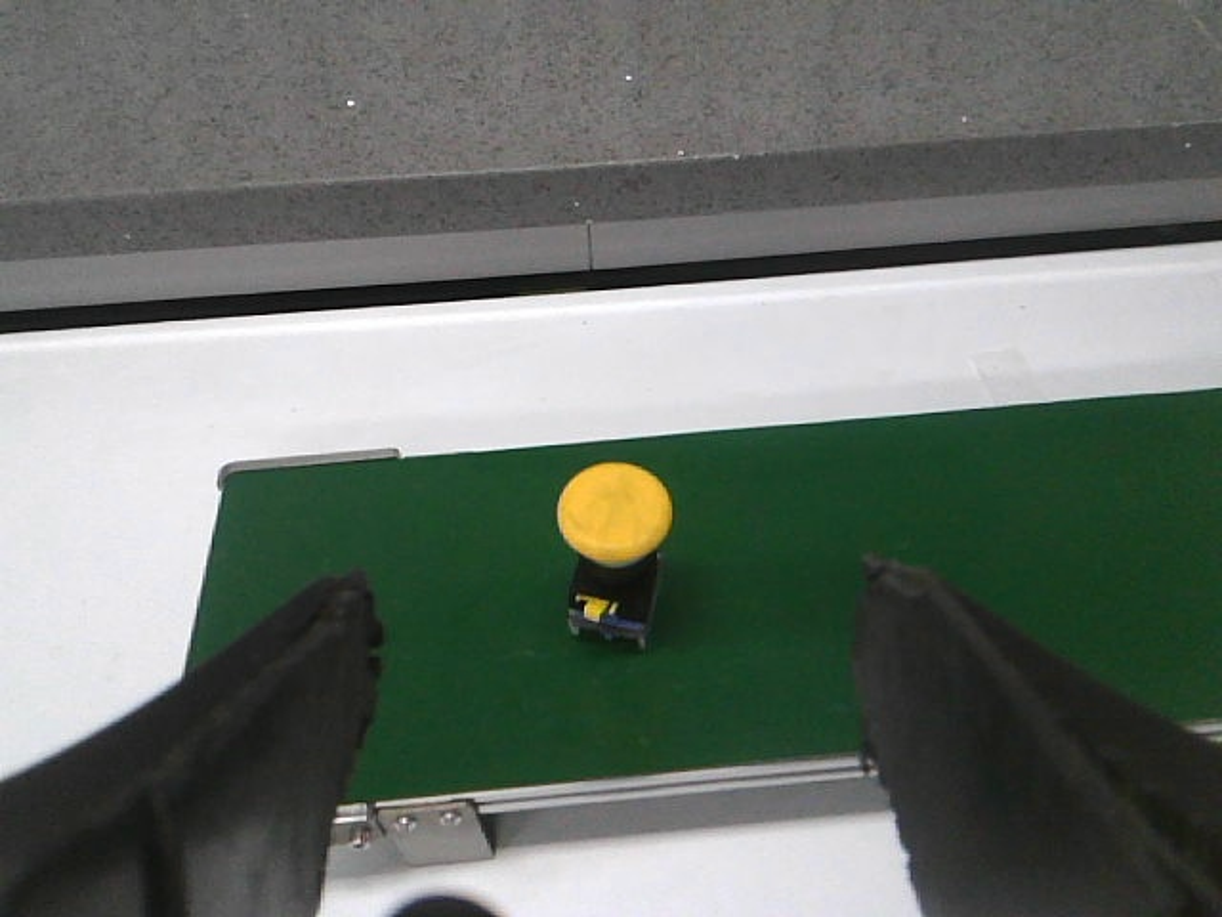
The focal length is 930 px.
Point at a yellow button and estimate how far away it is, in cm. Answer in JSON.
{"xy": [613, 511], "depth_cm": 30.7}
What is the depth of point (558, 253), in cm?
56.1
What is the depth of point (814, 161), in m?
0.507
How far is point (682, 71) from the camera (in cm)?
55.1
